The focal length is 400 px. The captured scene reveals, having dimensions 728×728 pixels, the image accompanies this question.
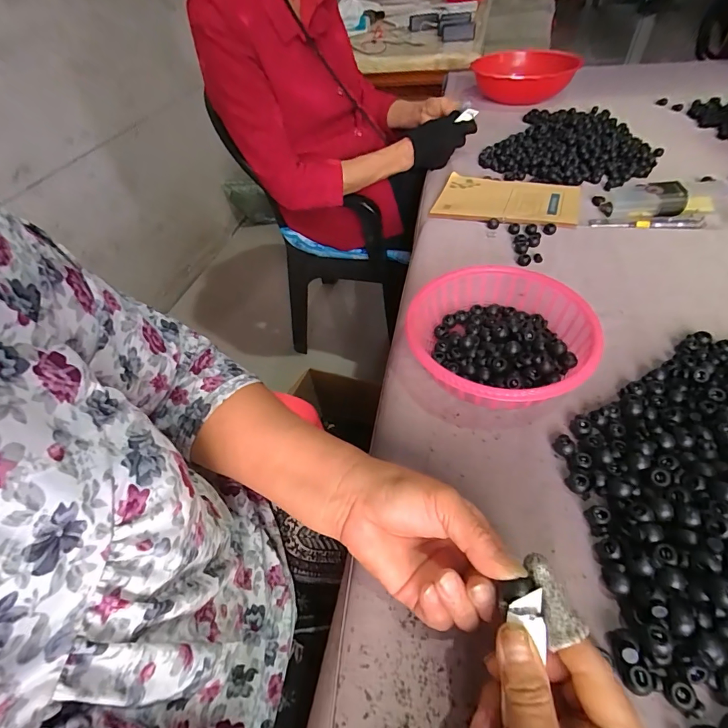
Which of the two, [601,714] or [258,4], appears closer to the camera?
[601,714]

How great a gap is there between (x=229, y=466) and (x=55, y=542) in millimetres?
139

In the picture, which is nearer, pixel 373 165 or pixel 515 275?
pixel 515 275

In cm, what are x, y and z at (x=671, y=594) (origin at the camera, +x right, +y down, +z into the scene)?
(18.8, 14.1, 24.7)

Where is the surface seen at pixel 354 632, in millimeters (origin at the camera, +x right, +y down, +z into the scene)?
(-6, 177, 266)

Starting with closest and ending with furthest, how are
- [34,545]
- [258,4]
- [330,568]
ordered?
[34,545], [330,568], [258,4]

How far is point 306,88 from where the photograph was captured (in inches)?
28.57

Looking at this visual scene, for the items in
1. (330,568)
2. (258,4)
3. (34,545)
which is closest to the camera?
(34,545)

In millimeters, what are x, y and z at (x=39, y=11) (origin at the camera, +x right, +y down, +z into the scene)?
(-799, -868, 993)

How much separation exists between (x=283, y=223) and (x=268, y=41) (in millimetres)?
342

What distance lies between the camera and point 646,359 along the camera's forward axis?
39.9cm

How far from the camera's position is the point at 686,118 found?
86.4cm

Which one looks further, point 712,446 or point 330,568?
point 330,568

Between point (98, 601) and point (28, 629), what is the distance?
0.024m

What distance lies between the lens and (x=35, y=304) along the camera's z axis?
206mm

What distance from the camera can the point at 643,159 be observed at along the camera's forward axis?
715 mm

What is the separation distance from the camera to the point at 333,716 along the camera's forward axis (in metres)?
0.239

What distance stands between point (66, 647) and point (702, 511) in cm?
36.6

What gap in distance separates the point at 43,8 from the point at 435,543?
1498 millimetres

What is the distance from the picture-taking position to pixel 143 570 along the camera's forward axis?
200 millimetres

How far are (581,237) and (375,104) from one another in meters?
0.639

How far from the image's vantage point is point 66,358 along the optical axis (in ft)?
0.686

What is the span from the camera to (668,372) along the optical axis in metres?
0.374
